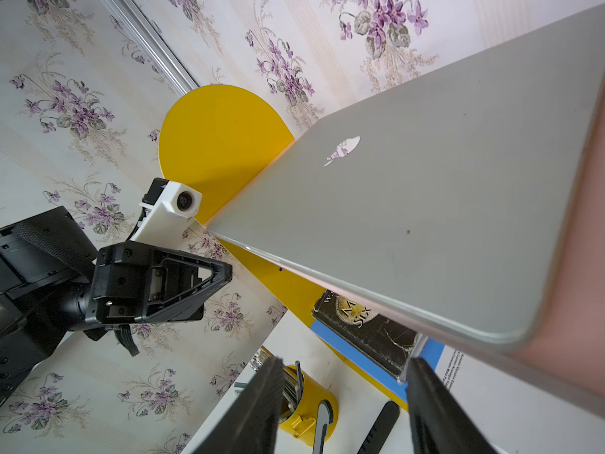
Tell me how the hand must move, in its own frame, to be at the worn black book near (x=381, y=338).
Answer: 0.060m right, 0.219m down, 0.205m forward
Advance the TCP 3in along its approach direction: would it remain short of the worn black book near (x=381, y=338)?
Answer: Yes
